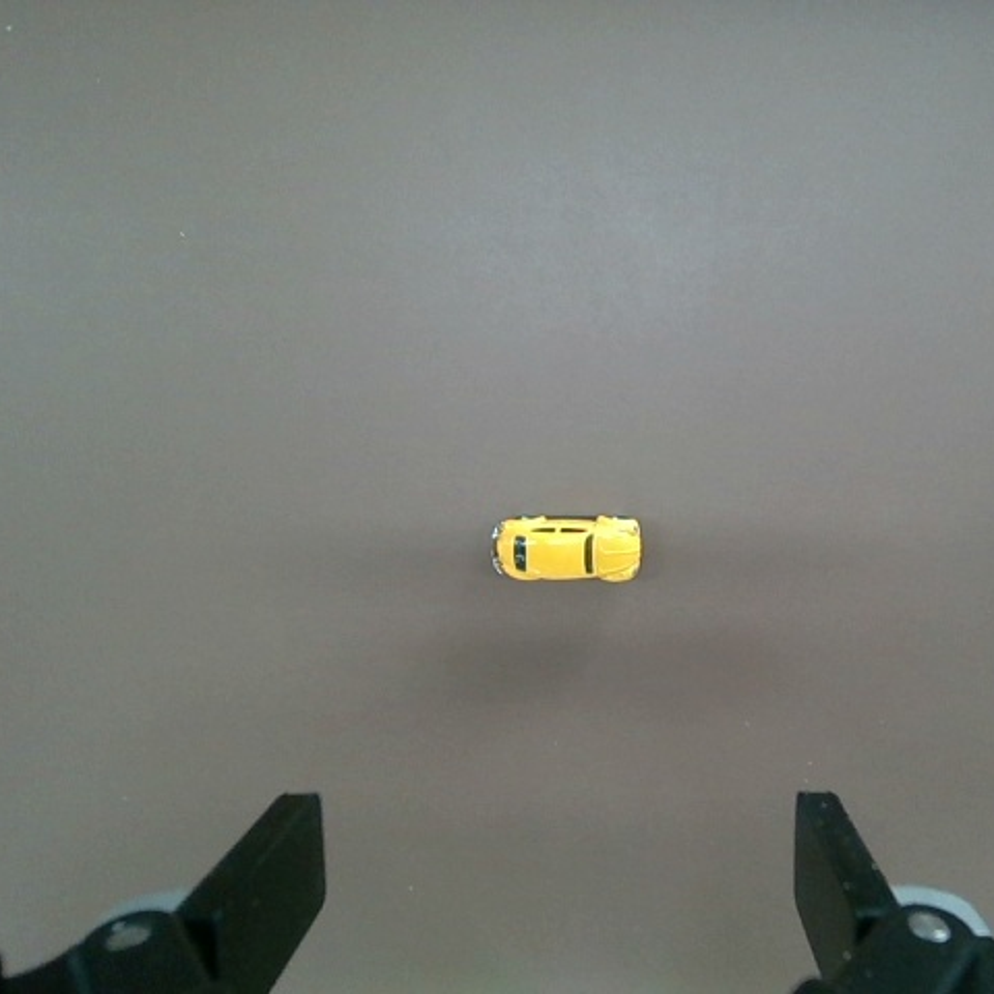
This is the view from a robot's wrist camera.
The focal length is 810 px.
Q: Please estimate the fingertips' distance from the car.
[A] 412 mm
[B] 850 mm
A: [A] 412 mm
